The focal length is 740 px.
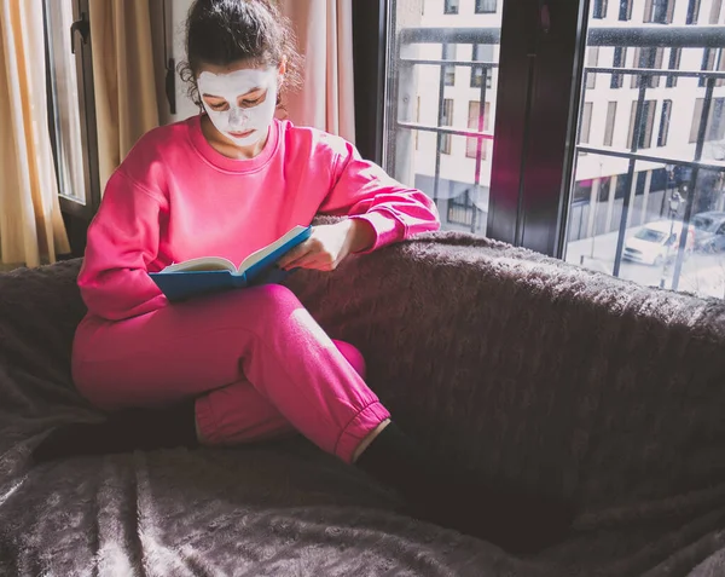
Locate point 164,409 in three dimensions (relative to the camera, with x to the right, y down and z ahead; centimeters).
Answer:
(-37, 23, 140)

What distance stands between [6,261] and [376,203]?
7.02ft

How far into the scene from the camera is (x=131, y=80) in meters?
2.63

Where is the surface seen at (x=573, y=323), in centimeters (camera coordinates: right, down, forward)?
(35, 6, 123)

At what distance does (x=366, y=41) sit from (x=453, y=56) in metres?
0.27

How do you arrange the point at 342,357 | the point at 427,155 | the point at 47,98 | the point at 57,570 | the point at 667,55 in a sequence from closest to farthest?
1. the point at 57,570
2. the point at 342,357
3. the point at 667,55
4. the point at 427,155
5. the point at 47,98

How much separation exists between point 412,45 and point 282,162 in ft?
2.20

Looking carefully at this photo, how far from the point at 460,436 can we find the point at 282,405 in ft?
1.12

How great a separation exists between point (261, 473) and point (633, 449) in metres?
0.62

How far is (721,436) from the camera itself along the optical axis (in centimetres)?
105

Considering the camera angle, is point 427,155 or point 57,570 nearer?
point 57,570

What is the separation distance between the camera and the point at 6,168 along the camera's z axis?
9.90 feet

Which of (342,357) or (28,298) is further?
(28,298)

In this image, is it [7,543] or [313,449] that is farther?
[313,449]

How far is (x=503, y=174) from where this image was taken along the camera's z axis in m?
1.74

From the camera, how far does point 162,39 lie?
2561mm

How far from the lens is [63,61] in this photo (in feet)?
11.1

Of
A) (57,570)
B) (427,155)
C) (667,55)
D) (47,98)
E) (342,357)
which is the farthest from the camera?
(47,98)

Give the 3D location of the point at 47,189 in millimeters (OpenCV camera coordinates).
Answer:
(-1311, -413, 3082)

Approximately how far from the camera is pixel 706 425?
1.07 m

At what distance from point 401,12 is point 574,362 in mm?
1218

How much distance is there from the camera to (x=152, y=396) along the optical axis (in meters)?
1.38

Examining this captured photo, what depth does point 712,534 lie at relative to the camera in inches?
38.0
